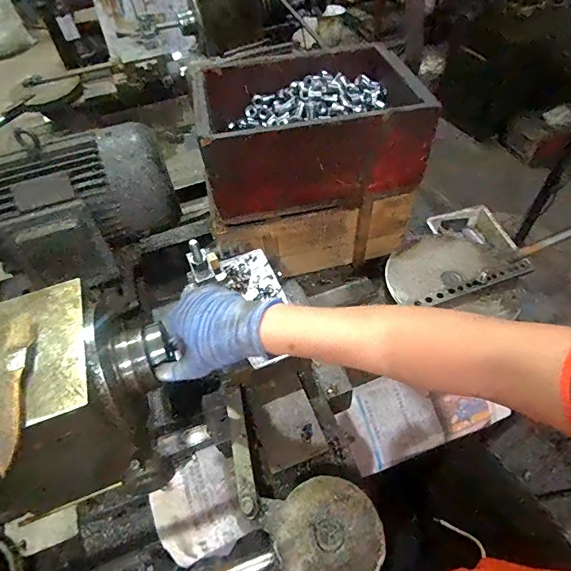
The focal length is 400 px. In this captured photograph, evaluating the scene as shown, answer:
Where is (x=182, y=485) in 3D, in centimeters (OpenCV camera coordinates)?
(-14.1, 27.4, 54.9)

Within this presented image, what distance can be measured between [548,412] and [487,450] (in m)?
0.356

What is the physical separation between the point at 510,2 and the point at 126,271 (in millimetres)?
2209

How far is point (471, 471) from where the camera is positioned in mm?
589

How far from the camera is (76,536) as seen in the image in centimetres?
54.7

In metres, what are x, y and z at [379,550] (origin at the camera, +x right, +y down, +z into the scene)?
(0.086, 0.243, 0.369)

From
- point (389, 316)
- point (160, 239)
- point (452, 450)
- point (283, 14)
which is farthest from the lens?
point (283, 14)

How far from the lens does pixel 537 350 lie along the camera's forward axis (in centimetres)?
29.2

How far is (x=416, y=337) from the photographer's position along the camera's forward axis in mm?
325

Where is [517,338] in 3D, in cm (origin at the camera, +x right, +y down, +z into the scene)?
(17.4, 3.9, 30.0)

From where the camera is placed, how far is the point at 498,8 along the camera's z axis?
6.386 feet

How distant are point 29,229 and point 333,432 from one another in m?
0.493

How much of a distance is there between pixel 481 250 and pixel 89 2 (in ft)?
8.621

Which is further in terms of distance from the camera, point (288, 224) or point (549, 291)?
point (549, 291)

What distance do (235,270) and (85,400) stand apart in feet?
0.857

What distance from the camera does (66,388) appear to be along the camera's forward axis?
13.85 inches

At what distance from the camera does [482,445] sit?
0.605 m

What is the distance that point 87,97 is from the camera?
110.0cm

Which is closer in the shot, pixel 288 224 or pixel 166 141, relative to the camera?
pixel 288 224

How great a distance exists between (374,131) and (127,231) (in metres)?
0.422

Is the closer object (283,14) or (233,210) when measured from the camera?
(233,210)

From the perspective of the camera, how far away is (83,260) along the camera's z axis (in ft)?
1.928

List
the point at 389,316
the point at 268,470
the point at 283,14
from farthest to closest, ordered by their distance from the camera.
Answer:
1. the point at 283,14
2. the point at 268,470
3. the point at 389,316
